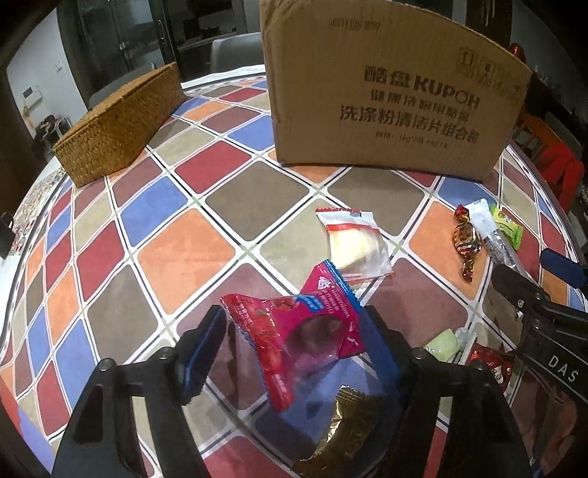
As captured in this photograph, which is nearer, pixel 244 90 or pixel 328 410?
pixel 328 410

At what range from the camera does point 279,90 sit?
129 millimetres

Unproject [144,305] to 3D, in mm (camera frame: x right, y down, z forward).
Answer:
(-105, 40, 135)

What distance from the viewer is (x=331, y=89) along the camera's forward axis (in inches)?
4.96

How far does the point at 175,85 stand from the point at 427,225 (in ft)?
1.558

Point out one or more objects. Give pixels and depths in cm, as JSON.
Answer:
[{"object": "white cake packet", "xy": [355, 239], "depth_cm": 13.8}, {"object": "gold packet", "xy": [342, 434], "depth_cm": 8.3}, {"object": "pale green candy", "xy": [443, 340], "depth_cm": 10.1}, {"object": "pink-red snack packet", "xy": [294, 331], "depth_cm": 9.5}, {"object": "woven basket", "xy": [118, 125], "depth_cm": 19.5}]

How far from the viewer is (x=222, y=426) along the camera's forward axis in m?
0.094

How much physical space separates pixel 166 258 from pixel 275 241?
8.5 cm

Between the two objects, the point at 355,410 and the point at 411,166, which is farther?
the point at 411,166

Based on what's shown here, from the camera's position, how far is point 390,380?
67mm

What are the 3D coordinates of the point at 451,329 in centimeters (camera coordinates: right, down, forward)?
(10.3, 5.1, 11.2)

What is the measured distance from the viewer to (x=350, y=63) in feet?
0.348

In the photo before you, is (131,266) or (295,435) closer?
(295,435)

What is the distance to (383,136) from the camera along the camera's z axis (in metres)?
0.156

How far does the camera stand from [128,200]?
0.197 m

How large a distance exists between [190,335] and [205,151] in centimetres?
21.2

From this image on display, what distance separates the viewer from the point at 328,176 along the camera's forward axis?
7.32 inches

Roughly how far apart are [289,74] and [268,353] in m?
0.163
